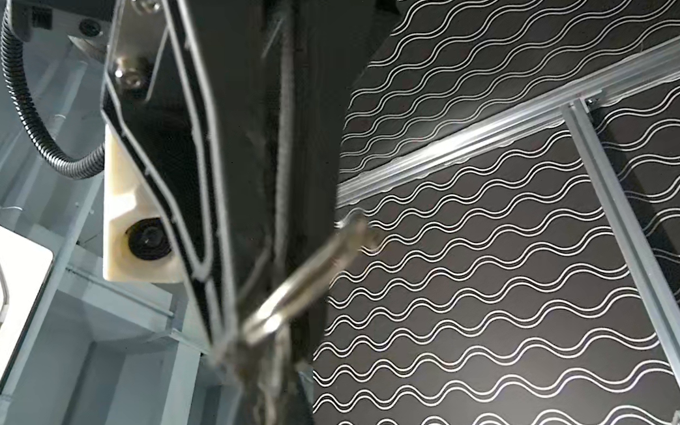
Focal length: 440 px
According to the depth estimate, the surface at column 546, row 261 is 703 mm from the camera.
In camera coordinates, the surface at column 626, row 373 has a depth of 603 mm.
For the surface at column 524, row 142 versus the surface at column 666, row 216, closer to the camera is the surface at column 666, row 216.
